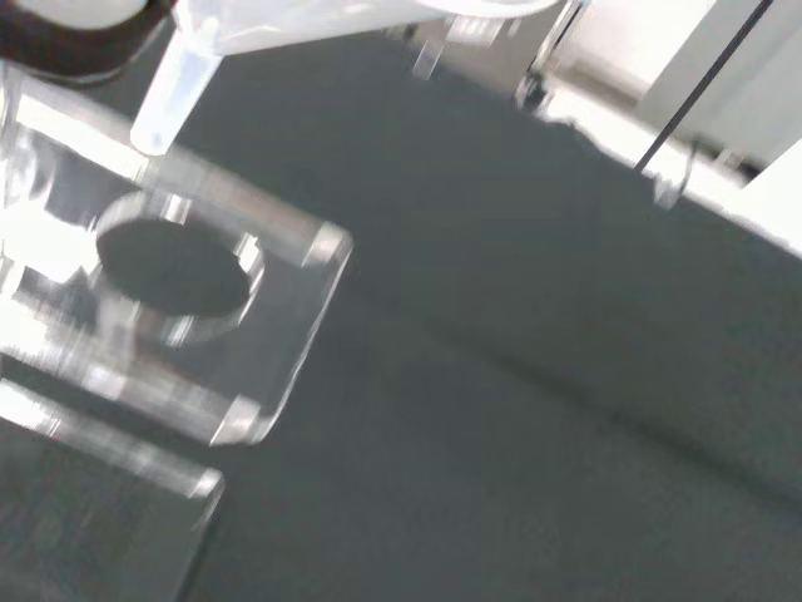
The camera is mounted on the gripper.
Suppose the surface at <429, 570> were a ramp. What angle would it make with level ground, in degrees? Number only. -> 0
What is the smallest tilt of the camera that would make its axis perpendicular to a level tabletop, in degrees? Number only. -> 46
